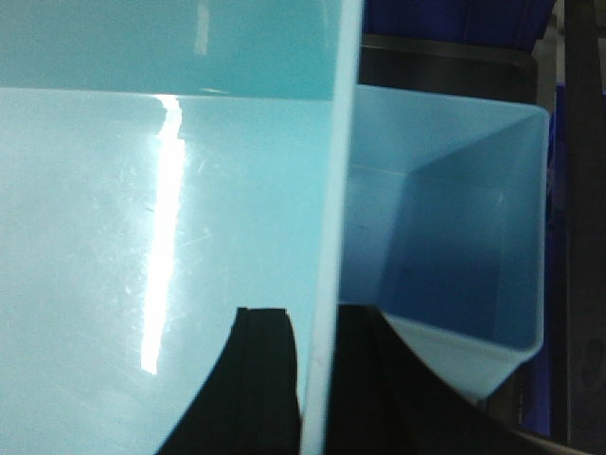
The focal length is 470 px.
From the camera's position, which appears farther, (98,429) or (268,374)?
(98,429)

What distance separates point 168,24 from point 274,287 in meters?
0.120

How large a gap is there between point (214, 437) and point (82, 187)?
6.80 inches

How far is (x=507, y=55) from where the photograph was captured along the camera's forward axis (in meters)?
0.653

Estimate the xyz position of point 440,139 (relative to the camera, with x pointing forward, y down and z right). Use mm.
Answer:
(488, -74, 140)

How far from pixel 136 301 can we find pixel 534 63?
0.610m

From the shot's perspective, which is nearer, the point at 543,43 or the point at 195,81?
the point at 195,81

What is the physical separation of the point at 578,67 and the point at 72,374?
59.8cm

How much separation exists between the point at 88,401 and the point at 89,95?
138 mm

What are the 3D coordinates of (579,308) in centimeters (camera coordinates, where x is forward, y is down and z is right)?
(42.4, 8.6, 24.4)

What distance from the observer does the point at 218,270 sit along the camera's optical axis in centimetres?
19.6

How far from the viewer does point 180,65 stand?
210 mm

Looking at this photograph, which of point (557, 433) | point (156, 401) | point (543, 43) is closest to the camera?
point (156, 401)

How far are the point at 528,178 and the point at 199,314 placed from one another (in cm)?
37.1

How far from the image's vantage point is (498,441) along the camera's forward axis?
65mm

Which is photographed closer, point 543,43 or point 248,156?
point 248,156

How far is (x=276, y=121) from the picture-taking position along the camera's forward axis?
21.0cm

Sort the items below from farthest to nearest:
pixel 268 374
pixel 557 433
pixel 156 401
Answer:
1. pixel 557 433
2. pixel 156 401
3. pixel 268 374

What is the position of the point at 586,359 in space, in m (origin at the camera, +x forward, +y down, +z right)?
(0.404, 0.126, 0.239)

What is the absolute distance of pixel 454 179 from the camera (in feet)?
1.702

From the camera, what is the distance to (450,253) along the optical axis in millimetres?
465

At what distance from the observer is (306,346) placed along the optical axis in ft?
0.553

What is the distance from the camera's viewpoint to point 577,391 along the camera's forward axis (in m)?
0.392
